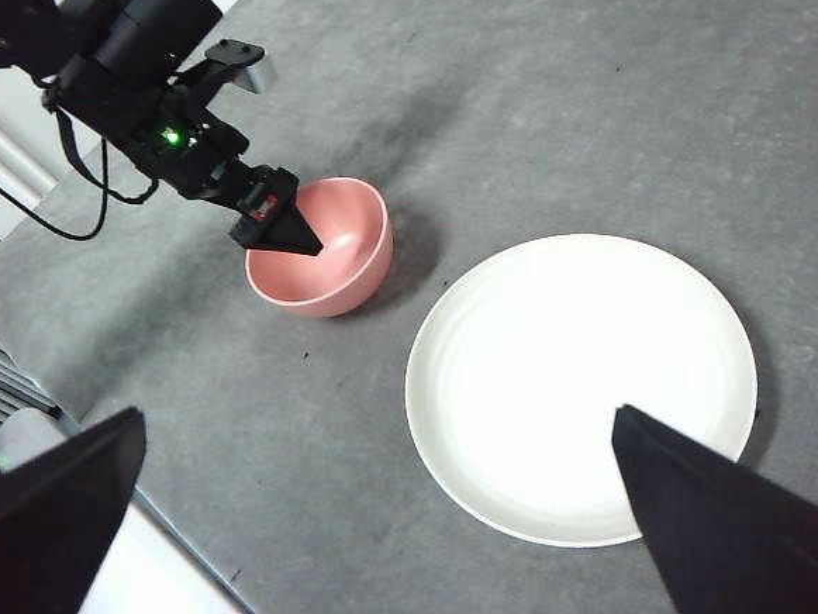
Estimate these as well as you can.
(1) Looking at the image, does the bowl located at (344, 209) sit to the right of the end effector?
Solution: No.
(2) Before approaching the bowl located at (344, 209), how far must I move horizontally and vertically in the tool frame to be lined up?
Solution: 29 millimetres left, 67 millimetres down.
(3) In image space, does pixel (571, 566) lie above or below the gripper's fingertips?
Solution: Below.
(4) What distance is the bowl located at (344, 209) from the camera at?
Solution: Approx. 524 millimetres.
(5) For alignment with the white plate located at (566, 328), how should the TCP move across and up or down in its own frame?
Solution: 124 millimetres right, 114 millimetres down.
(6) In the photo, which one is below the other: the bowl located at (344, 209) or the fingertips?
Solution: The fingertips.
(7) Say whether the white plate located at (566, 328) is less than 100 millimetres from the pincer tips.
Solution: No.
